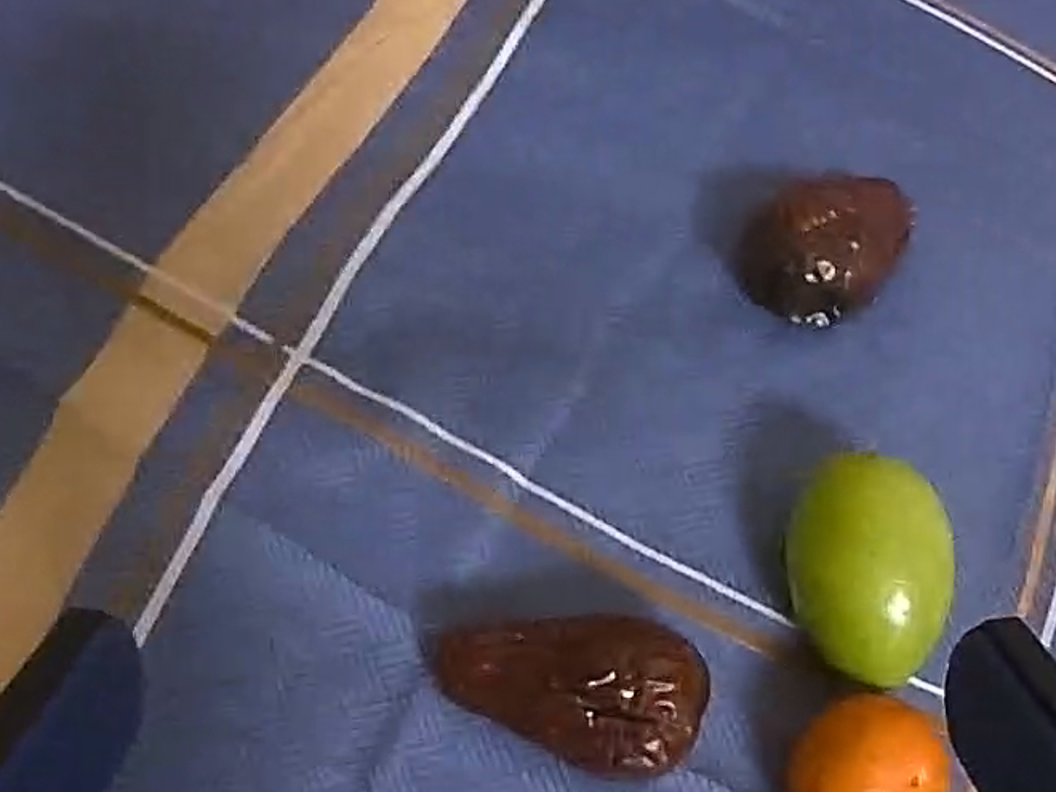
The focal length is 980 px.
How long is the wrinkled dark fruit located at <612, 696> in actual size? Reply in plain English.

In real life, the wrinkled dark fruit located at <612, 696> is about 5 centimetres long.

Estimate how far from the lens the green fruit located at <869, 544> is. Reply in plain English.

Along the camera's viewing axis, the green fruit located at <869, 544> is 19 centimetres out.

